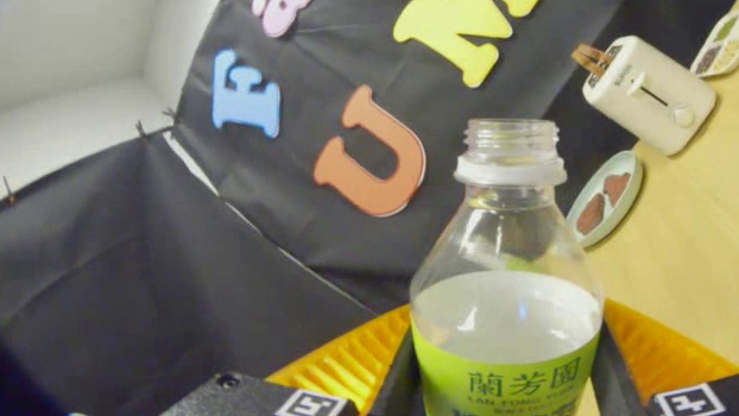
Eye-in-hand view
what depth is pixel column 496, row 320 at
About 0.097 metres.

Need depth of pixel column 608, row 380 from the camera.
About 0.085 metres.

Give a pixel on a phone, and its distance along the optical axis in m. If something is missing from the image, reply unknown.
unknown

